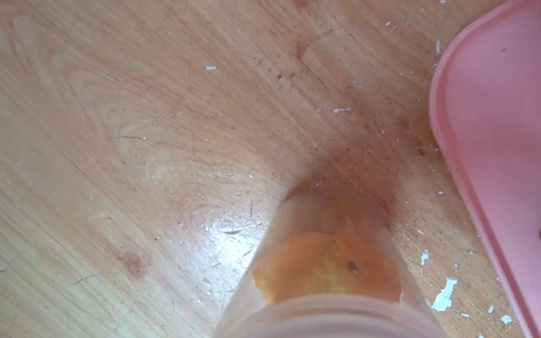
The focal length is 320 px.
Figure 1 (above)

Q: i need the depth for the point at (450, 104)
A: Roughly 0.14 meters.
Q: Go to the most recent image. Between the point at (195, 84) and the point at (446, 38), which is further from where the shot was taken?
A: The point at (195, 84).
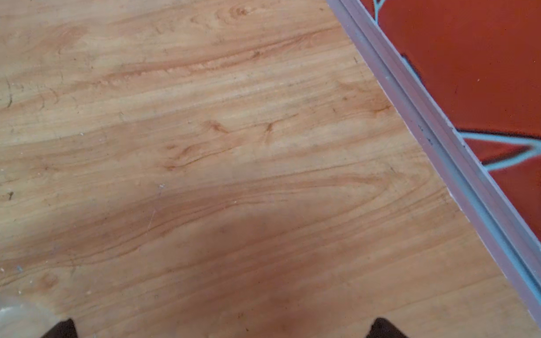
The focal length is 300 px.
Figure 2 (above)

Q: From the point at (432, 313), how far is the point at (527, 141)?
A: Roughly 0.16 meters.
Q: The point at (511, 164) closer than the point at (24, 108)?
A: No.
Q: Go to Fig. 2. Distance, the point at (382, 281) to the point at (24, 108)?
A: Roughly 0.27 meters.
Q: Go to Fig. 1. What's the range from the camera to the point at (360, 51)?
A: Roughly 0.15 meters.
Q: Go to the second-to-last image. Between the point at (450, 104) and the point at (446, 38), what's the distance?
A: Roughly 0.03 meters.
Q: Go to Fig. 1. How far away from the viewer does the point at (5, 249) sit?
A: Roughly 0.21 meters.
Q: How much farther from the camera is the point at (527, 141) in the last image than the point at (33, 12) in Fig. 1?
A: 0.07 meters.
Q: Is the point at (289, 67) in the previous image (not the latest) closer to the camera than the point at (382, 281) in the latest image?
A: Yes.
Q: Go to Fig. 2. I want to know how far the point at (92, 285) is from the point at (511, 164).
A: Roughly 0.32 meters.
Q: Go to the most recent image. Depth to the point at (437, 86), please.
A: Roughly 0.32 meters.
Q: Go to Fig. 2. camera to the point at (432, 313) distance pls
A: Roughly 0.19 meters.
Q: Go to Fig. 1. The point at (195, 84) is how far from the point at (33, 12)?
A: Roughly 0.08 meters.
